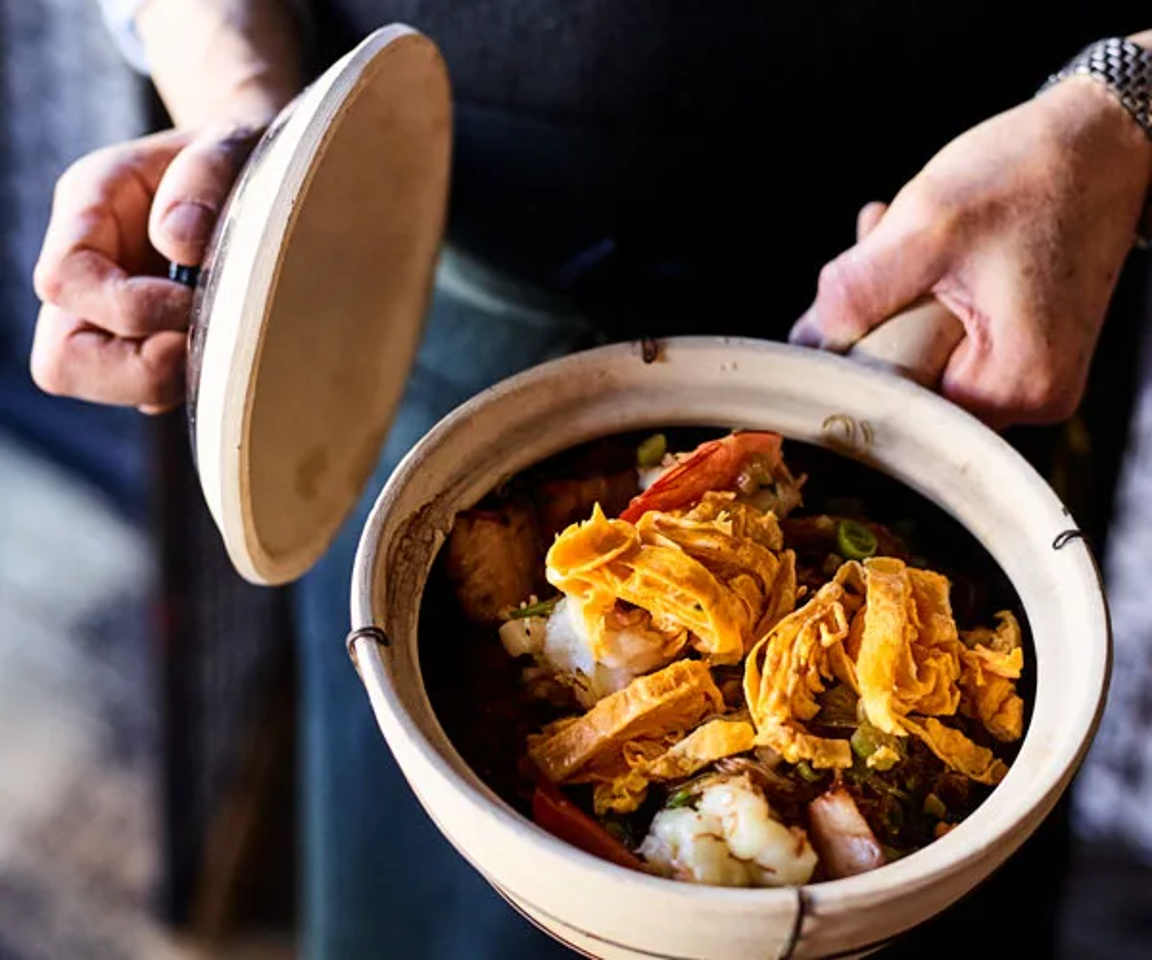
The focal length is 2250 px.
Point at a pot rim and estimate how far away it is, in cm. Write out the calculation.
Pixel: (845, 889)
Edge pixels: (356, 555), (1087, 745)
Apparent span = sqrt((1087 - 356)^2 + (745 - 555)^2) = 755 px
True span: about 20.4 cm
Distance = focal length * true span / apparent span = 2250 * 20.4 / 755 = 60.8 cm
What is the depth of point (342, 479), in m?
0.772
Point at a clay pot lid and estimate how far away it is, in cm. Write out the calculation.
Pixel: (319, 300)
Edge pixels: (246, 576), (392, 27)
Apparent span = sqrt((392 - 246)^2 + (576 - 27)^2) = 568 px
True span: about 18.6 cm
Distance = focal length * true span / apparent span = 2250 * 18.6 / 568 = 73.7 cm
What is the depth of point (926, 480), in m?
0.706
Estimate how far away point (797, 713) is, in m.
0.640
